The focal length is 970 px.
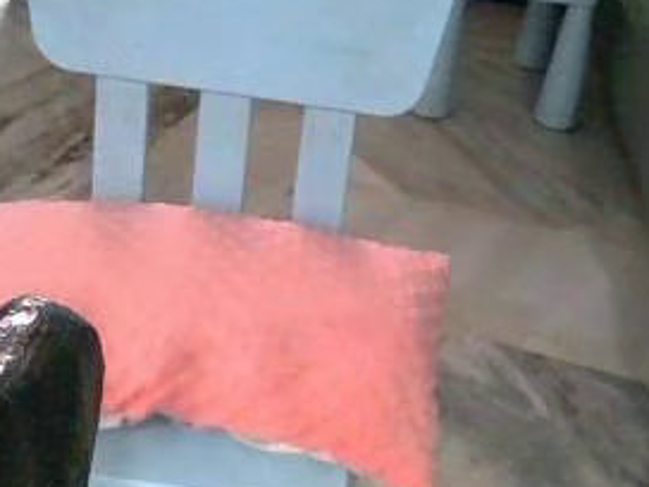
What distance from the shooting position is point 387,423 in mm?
721

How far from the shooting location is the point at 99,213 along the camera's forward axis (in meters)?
0.84

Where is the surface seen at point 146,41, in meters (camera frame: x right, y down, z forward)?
(-0.146, -0.167, 0.825)

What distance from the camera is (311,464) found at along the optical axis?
2.385 feet

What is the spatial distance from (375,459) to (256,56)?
34.5 cm

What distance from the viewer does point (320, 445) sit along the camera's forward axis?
71.0 cm

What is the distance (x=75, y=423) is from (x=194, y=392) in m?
0.61

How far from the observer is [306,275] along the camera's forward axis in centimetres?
78.3

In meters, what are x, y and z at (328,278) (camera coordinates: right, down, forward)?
(0.005, 0.028, 0.789)

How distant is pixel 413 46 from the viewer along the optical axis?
811 millimetres

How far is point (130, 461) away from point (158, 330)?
0.319 feet

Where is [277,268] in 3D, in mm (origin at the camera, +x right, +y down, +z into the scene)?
(-35, 21, 786)

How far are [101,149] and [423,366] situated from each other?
1.135 feet

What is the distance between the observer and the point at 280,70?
0.83 meters

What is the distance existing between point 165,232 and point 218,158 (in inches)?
3.67

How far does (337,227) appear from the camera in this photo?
884 mm

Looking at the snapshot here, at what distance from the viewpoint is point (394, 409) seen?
0.73 meters
